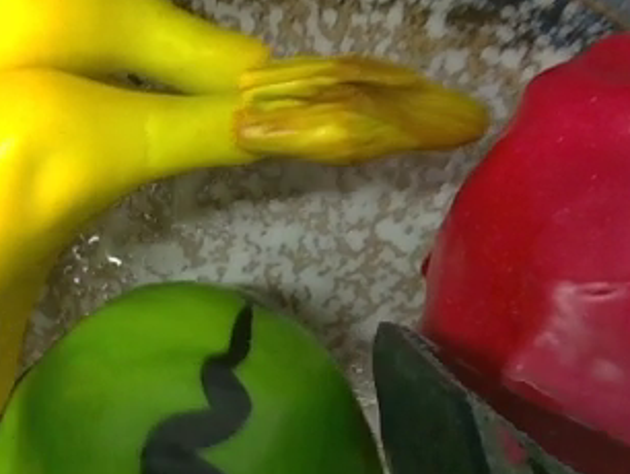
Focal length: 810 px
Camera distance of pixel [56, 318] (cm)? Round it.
21 cm, roughly.

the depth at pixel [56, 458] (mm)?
I'd estimate 140 mm.

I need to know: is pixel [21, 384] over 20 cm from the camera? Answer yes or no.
no

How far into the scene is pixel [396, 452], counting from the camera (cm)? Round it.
Close to 14 cm.

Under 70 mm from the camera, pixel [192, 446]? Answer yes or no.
no

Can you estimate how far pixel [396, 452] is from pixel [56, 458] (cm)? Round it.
Around 6 cm, point to point.

